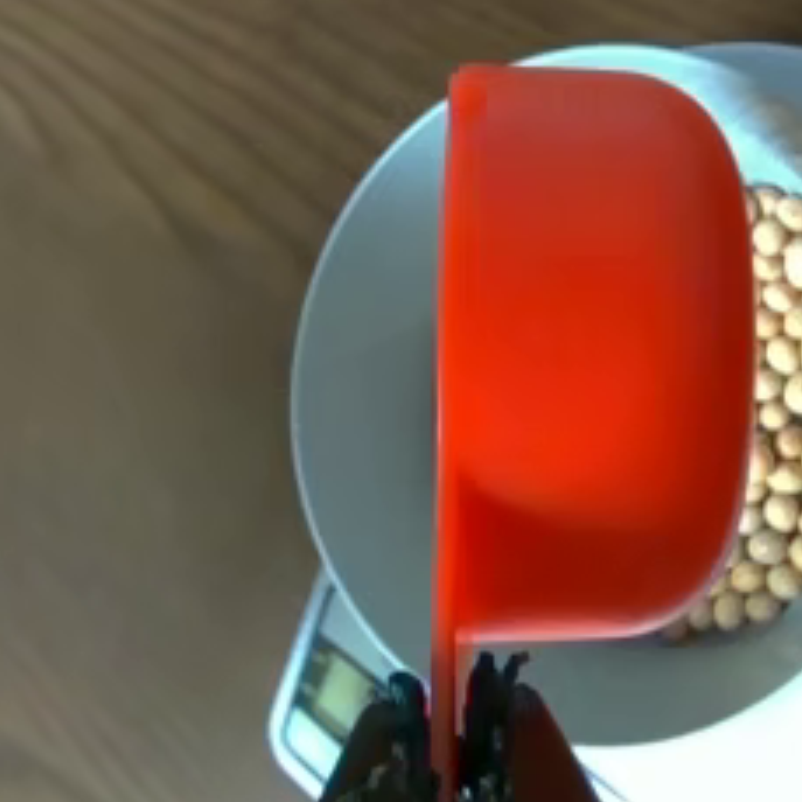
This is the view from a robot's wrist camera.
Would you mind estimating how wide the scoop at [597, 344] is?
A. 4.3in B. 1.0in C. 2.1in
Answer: B.
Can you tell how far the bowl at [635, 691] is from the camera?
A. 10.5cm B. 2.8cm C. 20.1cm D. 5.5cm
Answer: C.
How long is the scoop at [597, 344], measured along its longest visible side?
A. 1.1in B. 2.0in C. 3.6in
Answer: B.
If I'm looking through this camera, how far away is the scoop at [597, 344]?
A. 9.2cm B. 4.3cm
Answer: A.
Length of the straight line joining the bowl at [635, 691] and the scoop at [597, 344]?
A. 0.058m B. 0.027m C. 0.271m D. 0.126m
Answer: D.
